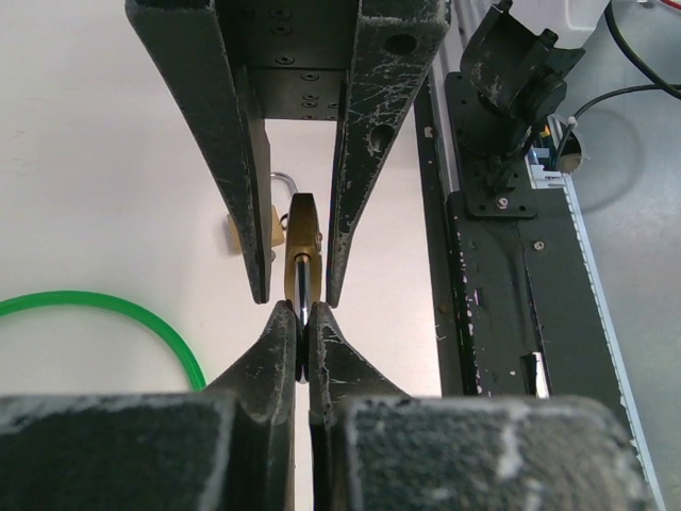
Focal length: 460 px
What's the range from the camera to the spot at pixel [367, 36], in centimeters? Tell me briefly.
From the viewpoint of this photo, the spot at pixel [367, 36] is 10.8 cm away.
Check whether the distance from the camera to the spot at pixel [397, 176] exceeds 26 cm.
Yes
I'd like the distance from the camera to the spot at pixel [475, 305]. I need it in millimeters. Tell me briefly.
The camera is separated from the spot at pixel [475, 305] by 423 mm.
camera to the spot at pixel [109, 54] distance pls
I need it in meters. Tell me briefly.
The z-distance from the camera to the spot at pixel [109, 54] is 0.545 m.
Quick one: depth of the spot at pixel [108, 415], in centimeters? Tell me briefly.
From where the picture was taken, the spot at pixel [108, 415] is about 3.2 cm away.
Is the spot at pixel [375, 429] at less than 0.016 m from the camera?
No
